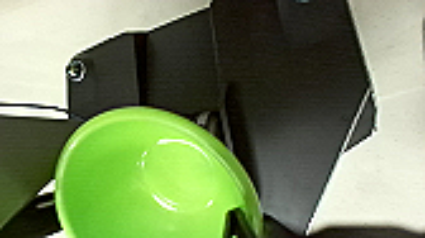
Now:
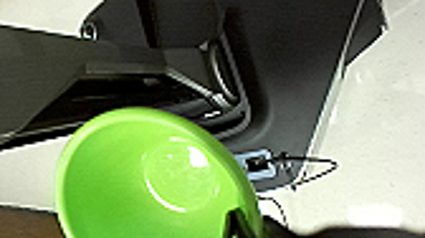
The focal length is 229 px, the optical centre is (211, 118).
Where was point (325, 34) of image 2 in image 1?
[324, 129]
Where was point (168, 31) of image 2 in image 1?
[162, 87]
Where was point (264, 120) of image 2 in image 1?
hidden
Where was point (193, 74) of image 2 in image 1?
hidden
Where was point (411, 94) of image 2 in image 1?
[387, 189]
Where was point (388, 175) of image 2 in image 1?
out of view
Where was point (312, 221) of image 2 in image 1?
out of view
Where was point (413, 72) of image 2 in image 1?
[390, 167]
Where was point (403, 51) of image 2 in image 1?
[382, 147]
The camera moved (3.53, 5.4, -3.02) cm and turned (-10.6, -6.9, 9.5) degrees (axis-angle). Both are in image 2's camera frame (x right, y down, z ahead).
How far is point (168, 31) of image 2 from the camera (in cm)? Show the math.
Match in image 1: (162, 87)
Lens distortion: small
With the camera's turn undone = (162, 87) rotated by (10.6, 6.9, -9.5) degrees = (181, 50)
Disparity in y = 50 - 31 = 19 px
Pixels from centre = 50 - 118 = -68 px
Depth = (focal length * move down - pixels from centre * move ahead) / disparity = (229 * 5.4 - (-68) * (-3.02)) / 19 = (1236.6 - 205.36) / 19 = 1031.24 / 19 = 54.3 cm
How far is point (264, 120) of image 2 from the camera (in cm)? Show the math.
Match in image 1: hidden, so can't triangulate
Estimated depth: about 40.6 cm
